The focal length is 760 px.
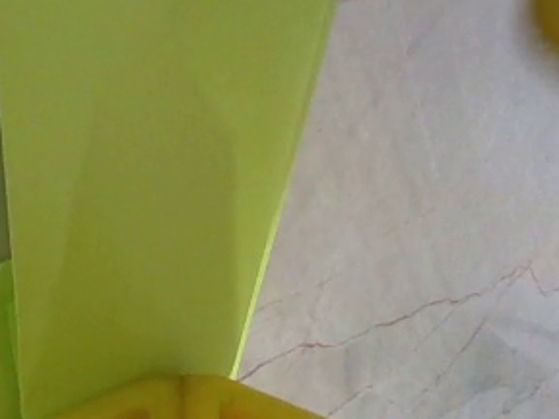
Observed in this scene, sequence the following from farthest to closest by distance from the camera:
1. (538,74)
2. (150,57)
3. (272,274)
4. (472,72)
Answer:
(538,74)
(472,72)
(272,274)
(150,57)

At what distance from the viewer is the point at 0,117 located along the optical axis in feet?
0.22

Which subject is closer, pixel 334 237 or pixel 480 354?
pixel 334 237

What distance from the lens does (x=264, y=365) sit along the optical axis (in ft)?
0.36

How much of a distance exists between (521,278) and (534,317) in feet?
0.05

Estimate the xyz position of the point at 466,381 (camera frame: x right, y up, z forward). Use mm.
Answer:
(37, -35, 166)

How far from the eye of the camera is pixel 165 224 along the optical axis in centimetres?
8.4

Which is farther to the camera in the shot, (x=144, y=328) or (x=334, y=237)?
(x=334, y=237)

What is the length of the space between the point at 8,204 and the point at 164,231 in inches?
0.74

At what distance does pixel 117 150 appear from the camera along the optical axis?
7.6 centimetres

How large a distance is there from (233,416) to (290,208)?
3.2cm

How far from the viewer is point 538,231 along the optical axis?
0.18m

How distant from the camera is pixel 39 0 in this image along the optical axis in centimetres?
6.6

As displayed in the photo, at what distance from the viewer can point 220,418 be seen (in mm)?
82

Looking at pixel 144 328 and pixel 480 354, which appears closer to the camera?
pixel 144 328

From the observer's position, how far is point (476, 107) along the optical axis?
13.9 centimetres

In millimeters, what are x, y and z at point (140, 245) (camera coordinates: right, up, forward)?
(-15, -4, 82)

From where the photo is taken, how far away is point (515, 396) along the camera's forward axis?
19.0 centimetres

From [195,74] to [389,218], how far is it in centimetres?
5.5

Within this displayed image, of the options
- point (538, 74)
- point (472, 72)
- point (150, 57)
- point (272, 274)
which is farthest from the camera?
point (538, 74)

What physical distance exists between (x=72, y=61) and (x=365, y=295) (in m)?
0.07

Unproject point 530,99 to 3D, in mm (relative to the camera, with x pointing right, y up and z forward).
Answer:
(49, 22, 156)
